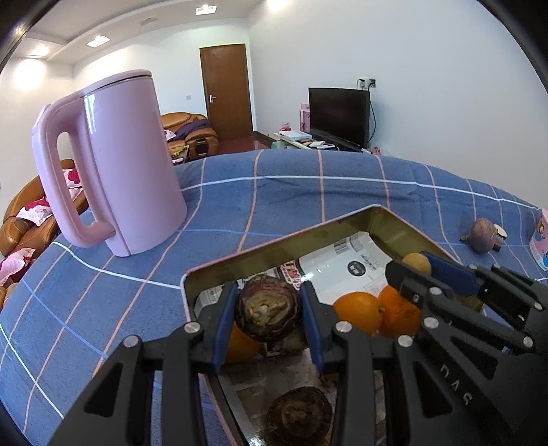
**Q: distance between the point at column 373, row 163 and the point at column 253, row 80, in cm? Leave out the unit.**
405.6

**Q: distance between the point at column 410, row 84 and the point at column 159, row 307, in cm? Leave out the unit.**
155.5

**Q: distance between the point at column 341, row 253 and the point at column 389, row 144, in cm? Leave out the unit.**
143.6

